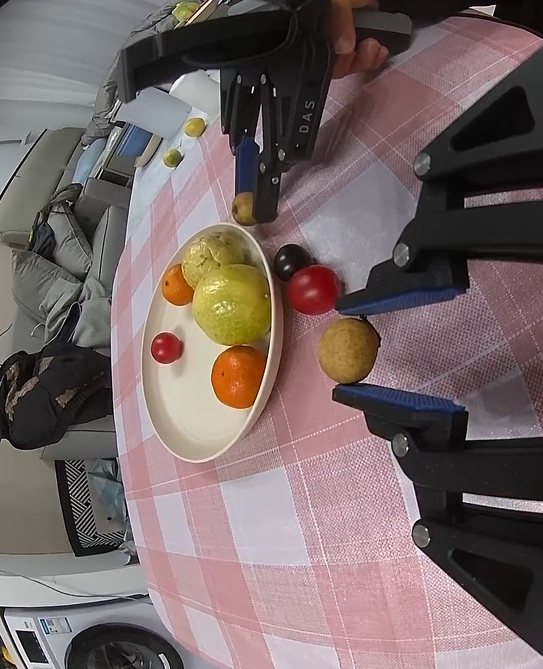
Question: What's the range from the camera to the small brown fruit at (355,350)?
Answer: Around 10.7 cm.

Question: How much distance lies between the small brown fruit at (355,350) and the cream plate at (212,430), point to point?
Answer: Approximately 16.7 cm.

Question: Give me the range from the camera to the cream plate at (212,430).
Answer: Estimated at 23.6 cm.

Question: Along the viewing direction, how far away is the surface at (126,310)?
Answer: 45.4 cm or so.

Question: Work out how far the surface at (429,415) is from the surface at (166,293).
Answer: Best guess: 25.0 cm.

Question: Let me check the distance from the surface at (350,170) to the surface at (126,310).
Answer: 40.4 cm or so.

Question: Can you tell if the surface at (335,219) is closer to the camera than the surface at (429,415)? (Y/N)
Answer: N.

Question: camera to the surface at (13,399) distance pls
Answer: Around 71.5 cm.

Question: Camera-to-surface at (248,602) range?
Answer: Close to 18.1 cm.

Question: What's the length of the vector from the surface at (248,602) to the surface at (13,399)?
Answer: Straight line: 99.1 cm.

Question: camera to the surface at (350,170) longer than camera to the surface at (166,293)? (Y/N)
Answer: N.

